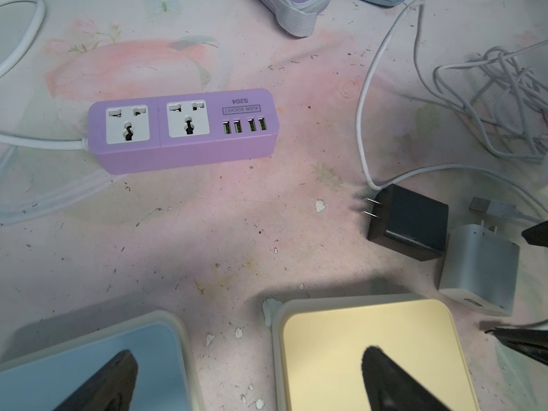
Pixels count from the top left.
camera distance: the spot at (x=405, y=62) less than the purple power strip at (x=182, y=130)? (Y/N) N
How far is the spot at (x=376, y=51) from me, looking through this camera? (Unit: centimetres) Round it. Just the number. 30
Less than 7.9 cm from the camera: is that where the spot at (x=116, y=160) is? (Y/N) N
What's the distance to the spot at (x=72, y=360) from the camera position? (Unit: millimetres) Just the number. 123
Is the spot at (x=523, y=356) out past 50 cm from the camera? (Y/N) N
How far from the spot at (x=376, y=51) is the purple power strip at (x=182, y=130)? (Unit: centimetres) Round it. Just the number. 25
